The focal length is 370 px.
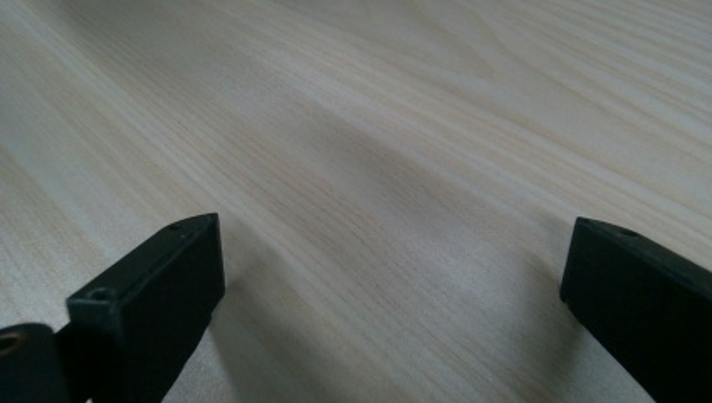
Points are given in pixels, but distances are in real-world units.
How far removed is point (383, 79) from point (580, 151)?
72 millimetres

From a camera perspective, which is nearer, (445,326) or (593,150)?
(445,326)

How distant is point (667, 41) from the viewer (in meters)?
0.143

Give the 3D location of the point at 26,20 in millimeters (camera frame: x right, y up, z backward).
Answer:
(-138, 75, -152)

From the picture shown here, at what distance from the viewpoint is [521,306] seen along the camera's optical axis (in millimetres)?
98

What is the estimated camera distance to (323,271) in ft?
0.338

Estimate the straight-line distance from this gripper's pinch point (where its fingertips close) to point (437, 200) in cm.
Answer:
1.8

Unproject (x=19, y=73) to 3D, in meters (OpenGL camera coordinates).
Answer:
(-0.128, 0.049, -0.139)

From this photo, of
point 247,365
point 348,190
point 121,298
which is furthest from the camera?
point 348,190

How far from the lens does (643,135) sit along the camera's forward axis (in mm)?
123

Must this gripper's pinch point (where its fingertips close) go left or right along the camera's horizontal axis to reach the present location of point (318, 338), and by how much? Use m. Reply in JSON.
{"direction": "left", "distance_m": 0.019}

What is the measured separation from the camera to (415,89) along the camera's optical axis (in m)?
0.133

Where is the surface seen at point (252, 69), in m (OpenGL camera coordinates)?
(-0.039, 0.050, -0.138)

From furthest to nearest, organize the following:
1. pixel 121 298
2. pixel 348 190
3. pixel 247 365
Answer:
pixel 348 190, pixel 247 365, pixel 121 298

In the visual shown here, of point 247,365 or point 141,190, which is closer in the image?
point 247,365

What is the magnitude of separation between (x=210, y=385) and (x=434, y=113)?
0.349 feet

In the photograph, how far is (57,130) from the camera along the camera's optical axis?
0.126 meters

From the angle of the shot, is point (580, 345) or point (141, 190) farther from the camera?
point (141, 190)

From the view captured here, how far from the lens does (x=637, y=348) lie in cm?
6.5

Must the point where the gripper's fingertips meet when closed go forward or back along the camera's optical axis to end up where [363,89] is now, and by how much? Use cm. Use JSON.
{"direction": "forward", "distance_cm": 2.1}

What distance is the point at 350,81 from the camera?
0.442 ft

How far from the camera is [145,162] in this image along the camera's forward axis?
0.393 feet

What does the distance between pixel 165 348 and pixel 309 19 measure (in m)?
0.135

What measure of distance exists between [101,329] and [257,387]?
5.0 cm

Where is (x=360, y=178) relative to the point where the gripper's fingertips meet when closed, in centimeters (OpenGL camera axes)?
(-0.7, 1.4, -0.4)

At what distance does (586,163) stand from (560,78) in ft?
0.123

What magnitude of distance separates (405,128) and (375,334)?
6.8 cm
